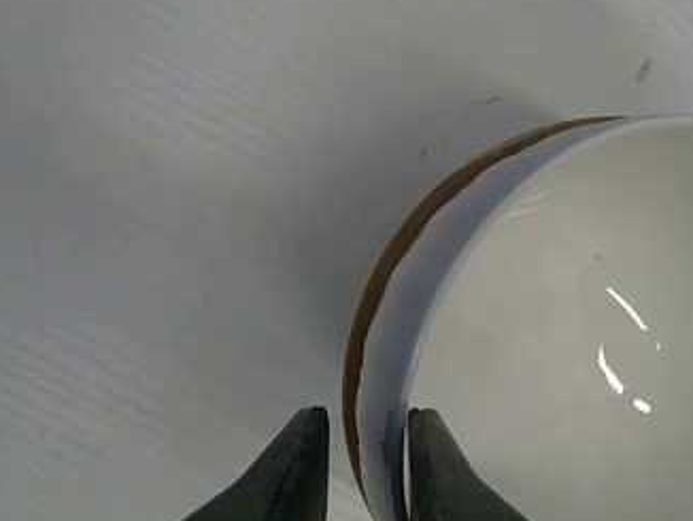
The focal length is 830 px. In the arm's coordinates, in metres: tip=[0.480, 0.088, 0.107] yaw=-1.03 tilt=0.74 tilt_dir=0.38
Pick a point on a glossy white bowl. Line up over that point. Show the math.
Glossy white bowl: pixel (626, 305)
Spot straight below the gripper: (337, 330)
Gap right in the image ≈ 0.067 m
Gap up in the image ≈ 0.013 m
Image right, in the arm's axes = (cos(yaw), sin(yaw)) = (cos(-1.03), sin(-1.03)) = (0.515, -0.857)
Image up, in the arm's axes = (-sin(yaw), cos(yaw)) = (0.857, 0.515)
Move = gap right · image right + gap up · image up = 0.067 · (0.515, -0.857) + 0.013 · (0.857, 0.515) = (0.046, -0.051) m
Goal = tip + move = (0.480, 0.088) + (0.046, -0.051) = (0.526, 0.037) m
Length of the move = √(0.046² + (-0.051)²) = 0.069 m
Already lined up (within 0.02 m)? 0.069 ≥ 0.02, so no
